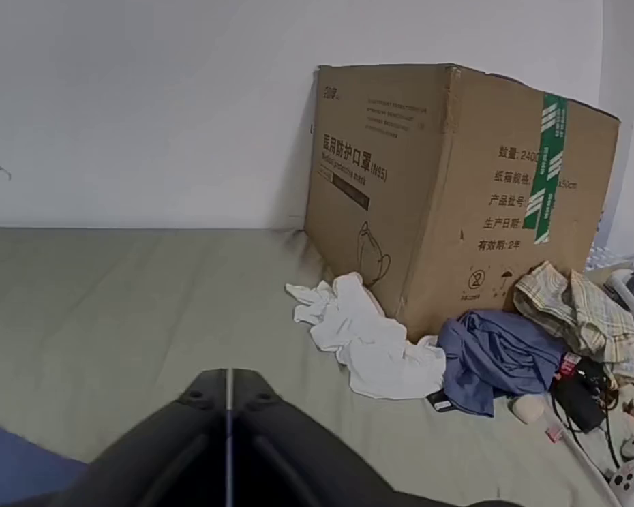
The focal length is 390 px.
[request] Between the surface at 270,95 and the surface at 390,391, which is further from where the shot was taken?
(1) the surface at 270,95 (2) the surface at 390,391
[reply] (1) the surface at 270,95
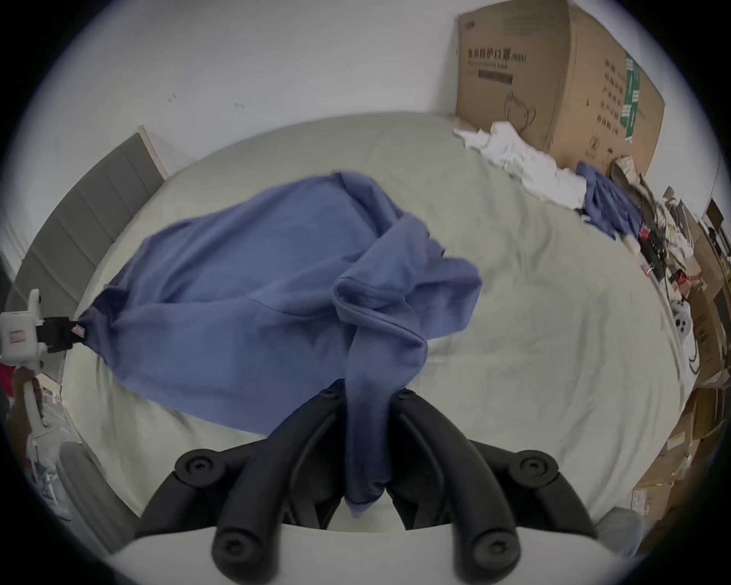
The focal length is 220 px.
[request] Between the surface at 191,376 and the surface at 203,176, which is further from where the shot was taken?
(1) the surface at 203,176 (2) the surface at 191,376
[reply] (1) the surface at 203,176
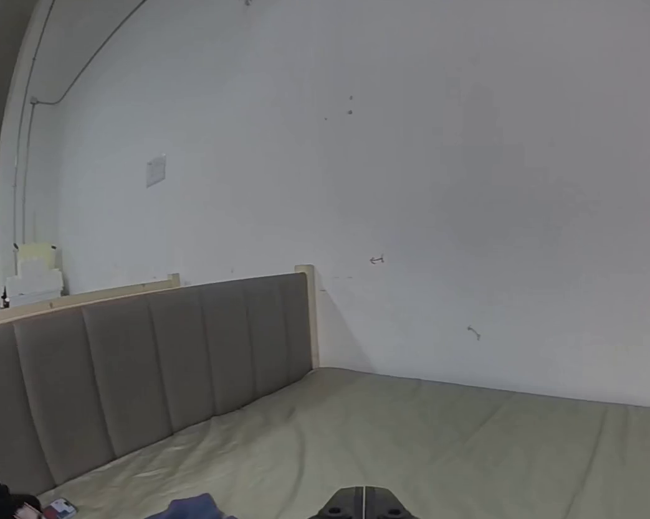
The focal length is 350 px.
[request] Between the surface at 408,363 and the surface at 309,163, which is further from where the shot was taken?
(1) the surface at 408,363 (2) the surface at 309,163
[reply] (2) the surface at 309,163
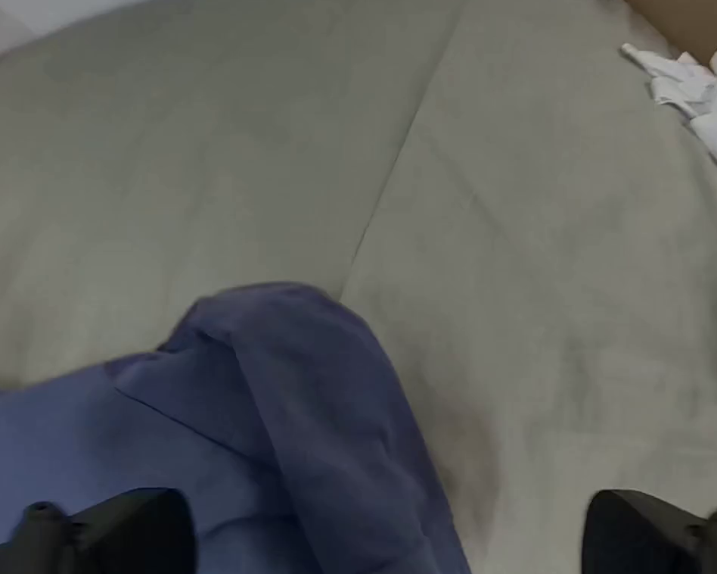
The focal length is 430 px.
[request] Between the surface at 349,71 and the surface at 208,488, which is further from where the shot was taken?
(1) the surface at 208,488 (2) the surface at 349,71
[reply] (2) the surface at 349,71
